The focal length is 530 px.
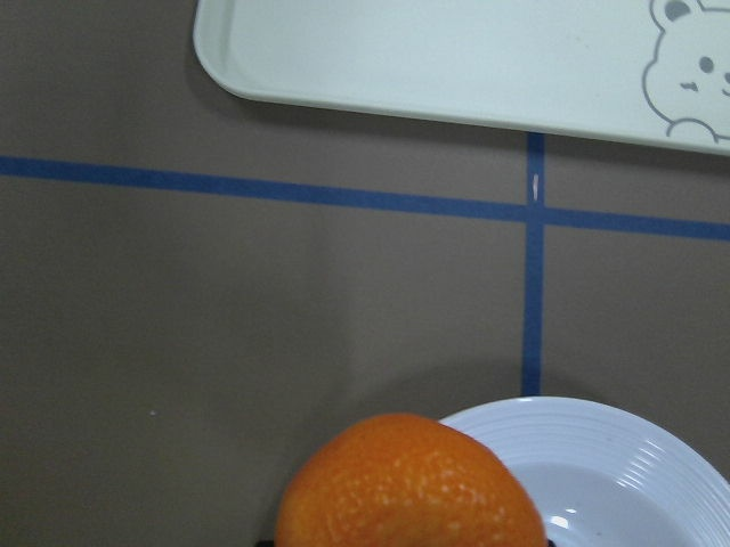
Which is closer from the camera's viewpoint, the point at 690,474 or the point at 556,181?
the point at 690,474

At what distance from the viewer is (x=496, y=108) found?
28.7 centimetres

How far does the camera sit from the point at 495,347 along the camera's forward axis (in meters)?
0.266

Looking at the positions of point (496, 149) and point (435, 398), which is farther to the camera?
point (496, 149)

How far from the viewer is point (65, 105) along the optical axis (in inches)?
10.73

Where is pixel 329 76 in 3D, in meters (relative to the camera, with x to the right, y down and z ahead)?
(-0.019, -0.107, 0.283)

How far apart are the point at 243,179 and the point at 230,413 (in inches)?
4.57

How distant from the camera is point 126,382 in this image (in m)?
0.248

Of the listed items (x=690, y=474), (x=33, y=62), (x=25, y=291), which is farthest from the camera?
(x=33, y=62)

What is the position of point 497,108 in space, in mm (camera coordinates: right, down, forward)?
(72, -91, 287)

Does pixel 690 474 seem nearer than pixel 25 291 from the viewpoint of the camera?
Yes

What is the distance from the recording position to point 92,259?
0.847ft

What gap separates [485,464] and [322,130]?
7.22 inches

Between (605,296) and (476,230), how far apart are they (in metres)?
0.075

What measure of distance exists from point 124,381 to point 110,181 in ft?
0.327

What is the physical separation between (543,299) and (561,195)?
5.8cm

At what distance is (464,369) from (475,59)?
0.170m

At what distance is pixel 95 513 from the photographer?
236 mm

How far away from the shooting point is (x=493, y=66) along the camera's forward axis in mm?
294

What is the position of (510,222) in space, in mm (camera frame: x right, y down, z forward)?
(76, -28, 279)

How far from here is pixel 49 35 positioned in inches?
11.00

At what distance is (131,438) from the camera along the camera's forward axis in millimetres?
243

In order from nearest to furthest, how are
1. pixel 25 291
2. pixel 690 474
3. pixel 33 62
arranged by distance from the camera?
pixel 690 474
pixel 25 291
pixel 33 62
